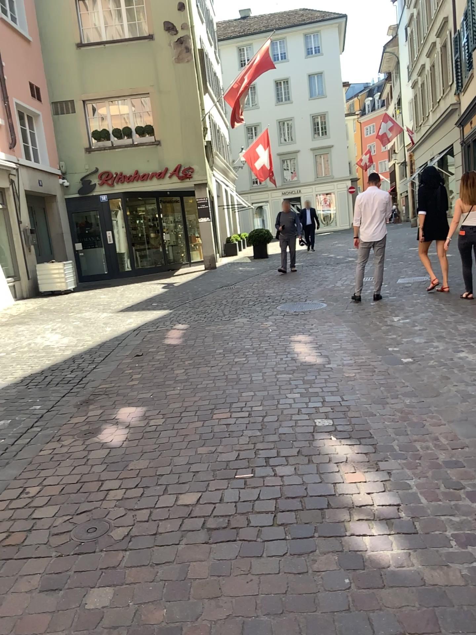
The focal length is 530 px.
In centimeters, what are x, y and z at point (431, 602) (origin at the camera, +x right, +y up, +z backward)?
(63, -93, -173)

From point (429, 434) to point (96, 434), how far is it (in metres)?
2.08

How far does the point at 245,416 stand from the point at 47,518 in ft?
4.68

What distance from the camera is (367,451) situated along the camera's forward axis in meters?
2.86

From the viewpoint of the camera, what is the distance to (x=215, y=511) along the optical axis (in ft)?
7.85

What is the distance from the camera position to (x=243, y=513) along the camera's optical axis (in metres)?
2.35

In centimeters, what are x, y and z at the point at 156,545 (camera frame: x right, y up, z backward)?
(-34, -94, -218)

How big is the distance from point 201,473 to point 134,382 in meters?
1.98

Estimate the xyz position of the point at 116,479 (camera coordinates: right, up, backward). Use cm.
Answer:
(-65, -87, -283)

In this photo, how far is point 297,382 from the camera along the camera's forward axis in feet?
13.7

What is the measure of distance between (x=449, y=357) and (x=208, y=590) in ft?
10.9

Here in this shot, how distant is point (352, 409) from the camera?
3.51m

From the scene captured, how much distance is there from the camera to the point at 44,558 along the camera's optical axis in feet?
7.19

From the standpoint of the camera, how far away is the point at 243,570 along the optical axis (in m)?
1.96

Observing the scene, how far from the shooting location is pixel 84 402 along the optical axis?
13.9 feet

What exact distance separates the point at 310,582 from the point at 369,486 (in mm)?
739

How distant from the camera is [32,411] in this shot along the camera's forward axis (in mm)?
4117
